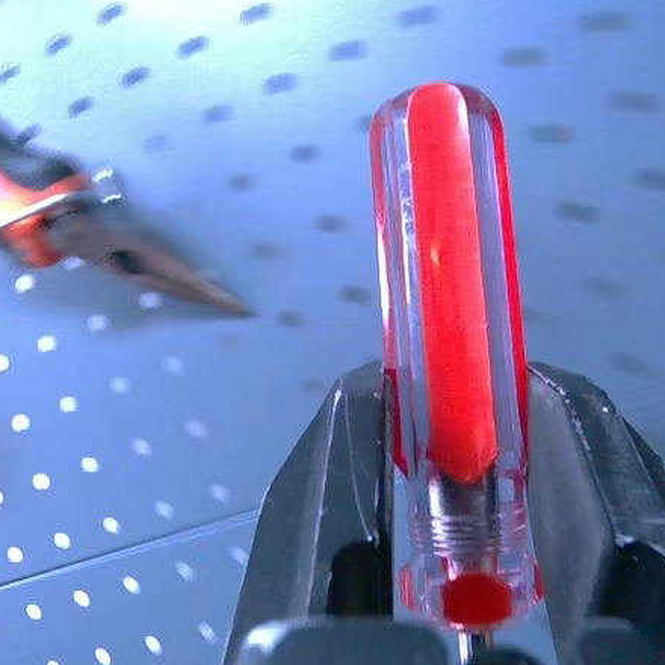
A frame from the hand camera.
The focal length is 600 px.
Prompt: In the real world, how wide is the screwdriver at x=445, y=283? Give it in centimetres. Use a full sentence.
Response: Width-wise, the screwdriver at x=445, y=283 comes in at 2.2 centimetres.

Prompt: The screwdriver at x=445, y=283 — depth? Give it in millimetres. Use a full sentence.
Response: Relative to the camera, the screwdriver at x=445, y=283 sits at a depth of 94 millimetres.

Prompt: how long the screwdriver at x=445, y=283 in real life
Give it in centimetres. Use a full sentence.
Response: Along its longest axis, the screwdriver at x=445, y=283 measures 9.0 centimetres.

